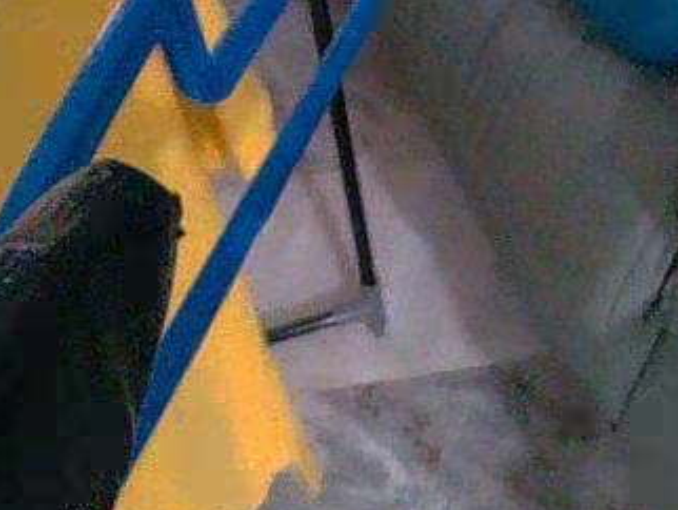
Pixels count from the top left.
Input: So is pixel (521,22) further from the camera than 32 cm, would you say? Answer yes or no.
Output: Yes
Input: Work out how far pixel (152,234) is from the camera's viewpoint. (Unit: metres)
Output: It's about 0.094 m away.
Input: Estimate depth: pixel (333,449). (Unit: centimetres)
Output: It's roughly 84.2 cm from the lens.
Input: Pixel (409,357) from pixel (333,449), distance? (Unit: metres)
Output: Around 0.121 m.
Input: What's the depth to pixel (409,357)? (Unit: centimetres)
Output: About 88.0 cm from the camera.
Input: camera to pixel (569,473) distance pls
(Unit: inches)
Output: Approximately 31.6 in.
